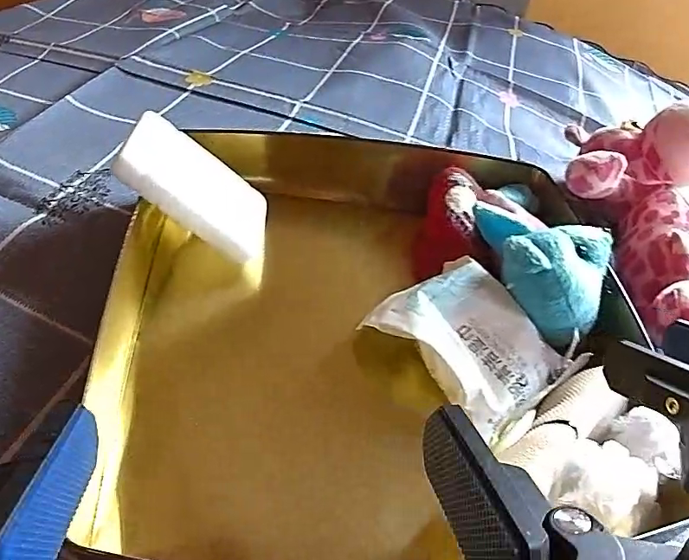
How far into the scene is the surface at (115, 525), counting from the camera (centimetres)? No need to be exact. 19 centimetres
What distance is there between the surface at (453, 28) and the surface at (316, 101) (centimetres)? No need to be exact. 37 centimetres
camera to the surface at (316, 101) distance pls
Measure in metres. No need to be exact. 0.48 metres
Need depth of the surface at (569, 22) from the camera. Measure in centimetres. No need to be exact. 86 centimetres
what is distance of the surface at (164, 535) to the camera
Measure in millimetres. 195 millimetres
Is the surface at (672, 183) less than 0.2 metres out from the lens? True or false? false
